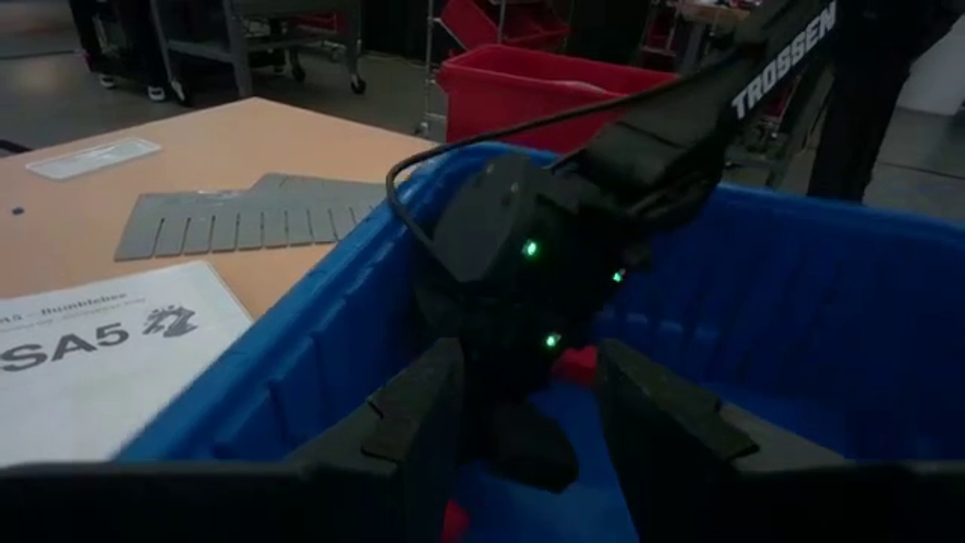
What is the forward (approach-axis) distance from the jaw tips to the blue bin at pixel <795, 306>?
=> About 241 millimetres.
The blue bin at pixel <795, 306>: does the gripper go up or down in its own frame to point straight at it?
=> Move down.
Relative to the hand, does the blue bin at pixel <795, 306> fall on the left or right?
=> Right, I think.
